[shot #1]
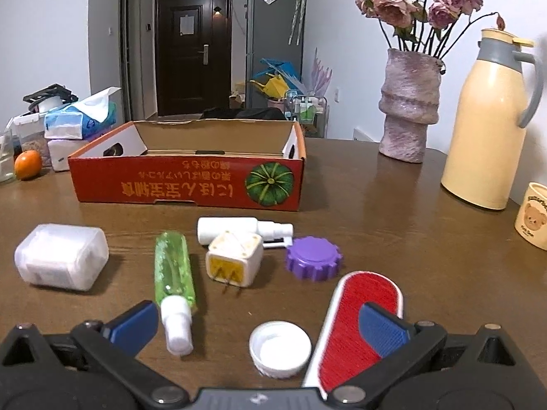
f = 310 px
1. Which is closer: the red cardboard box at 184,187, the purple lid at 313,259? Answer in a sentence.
Between the red cardboard box at 184,187 and the purple lid at 313,259, the lens is nearest to the purple lid.
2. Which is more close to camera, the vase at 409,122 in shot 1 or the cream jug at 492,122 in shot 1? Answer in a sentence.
For the vase at 409,122 in shot 1 versus the cream jug at 492,122 in shot 1, closer to the camera is the cream jug.
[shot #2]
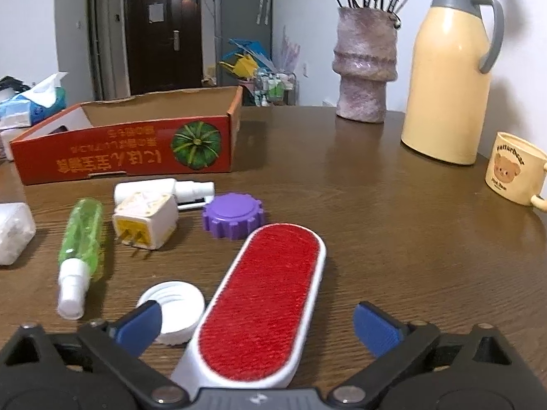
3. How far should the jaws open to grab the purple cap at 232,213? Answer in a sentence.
To fit around the purple cap at 232,213, the fingers should spread 2.1 inches.
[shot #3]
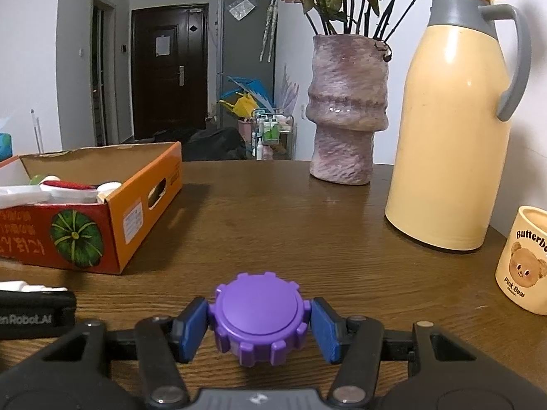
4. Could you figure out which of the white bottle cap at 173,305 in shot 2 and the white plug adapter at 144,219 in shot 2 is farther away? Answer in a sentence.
Of the white bottle cap at 173,305 in shot 2 and the white plug adapter at 144,219 in shot 2, the more distant from the viewpoint is the white plug adapter.
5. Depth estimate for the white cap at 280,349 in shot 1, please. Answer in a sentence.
The z-distance from the camera to the white cap at 280,349 in shot 1 is 7.8 inches.
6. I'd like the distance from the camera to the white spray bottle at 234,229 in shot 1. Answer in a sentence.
The scene depth at the white spray bottle at 234,229 in shot 1 is 12.1 inches.
